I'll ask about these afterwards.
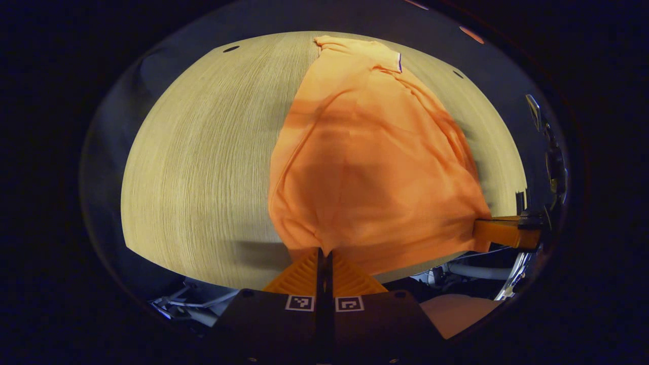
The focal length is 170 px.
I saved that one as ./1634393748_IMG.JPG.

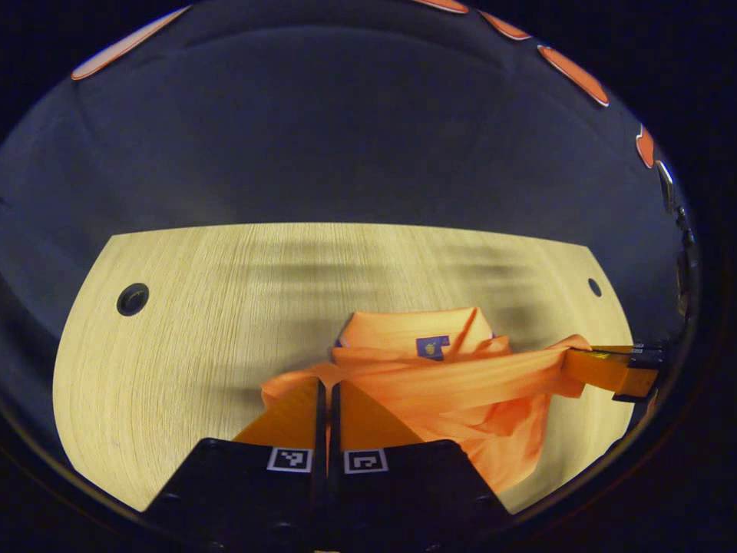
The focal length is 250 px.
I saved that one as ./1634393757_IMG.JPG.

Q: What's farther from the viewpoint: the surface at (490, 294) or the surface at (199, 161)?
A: the surface at (490, 294)
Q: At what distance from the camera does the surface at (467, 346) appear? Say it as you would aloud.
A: twenty-five centimetres
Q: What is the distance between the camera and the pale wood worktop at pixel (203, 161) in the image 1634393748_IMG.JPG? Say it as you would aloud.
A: fourteen centimetres
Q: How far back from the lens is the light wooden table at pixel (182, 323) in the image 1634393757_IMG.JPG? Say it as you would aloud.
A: twenty-two centimetres
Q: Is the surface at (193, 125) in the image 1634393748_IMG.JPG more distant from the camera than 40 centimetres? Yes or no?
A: no
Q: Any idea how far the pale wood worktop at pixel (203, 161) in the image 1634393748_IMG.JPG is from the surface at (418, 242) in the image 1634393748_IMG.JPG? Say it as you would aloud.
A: twenty-six centimetres
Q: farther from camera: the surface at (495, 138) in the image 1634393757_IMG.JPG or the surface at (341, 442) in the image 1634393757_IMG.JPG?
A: the surface at (495, 138) in the image 1634393757_IMG.JPG
